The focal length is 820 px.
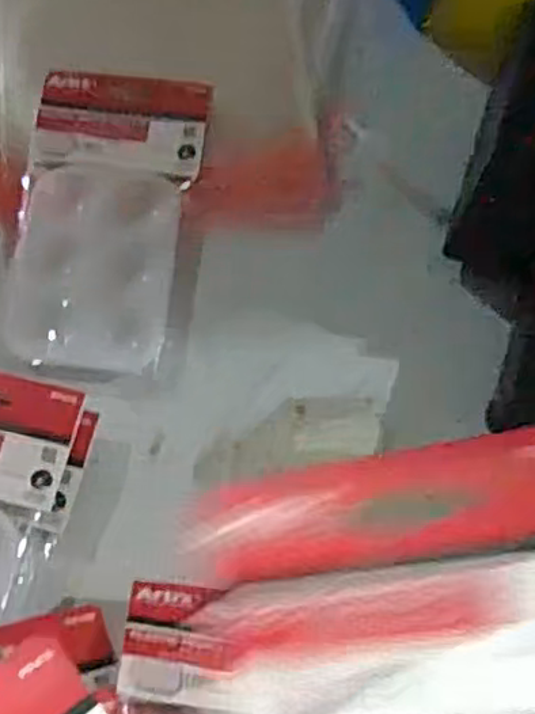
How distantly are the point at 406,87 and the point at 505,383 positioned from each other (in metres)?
0.195

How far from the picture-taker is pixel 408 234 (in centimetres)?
47.4

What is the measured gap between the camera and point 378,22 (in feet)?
1.766

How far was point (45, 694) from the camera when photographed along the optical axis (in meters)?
0.268

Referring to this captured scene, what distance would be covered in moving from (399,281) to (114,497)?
0.641 feet

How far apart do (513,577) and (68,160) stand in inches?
14.45

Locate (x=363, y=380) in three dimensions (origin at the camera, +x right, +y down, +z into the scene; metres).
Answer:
(0.050, 0.013, 0.445)

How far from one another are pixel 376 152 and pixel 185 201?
0.115m

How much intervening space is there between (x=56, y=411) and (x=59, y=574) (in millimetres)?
82

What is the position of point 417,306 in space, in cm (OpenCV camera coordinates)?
(7.9, -2.6, 45.9)

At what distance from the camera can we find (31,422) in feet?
1.309

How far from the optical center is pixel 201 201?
472 mm

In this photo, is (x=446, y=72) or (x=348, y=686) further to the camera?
(x=446, y=72)

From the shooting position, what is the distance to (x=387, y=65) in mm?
522

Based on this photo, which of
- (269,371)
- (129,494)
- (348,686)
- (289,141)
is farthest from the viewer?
(289,141)

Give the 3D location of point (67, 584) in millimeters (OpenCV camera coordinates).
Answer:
(-95, 108, 374)

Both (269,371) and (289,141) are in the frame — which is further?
(289,141)

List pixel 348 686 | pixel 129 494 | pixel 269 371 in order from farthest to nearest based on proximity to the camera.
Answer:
pixel 269 371 > pixel 129 494 > pixel 348 686

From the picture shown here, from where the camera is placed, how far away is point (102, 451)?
406 millimetres

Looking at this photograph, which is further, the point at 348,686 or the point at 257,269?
the point at 257,269

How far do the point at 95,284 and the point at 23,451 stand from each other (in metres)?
0.105

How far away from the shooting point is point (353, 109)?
506mm

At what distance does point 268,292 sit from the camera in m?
0.462
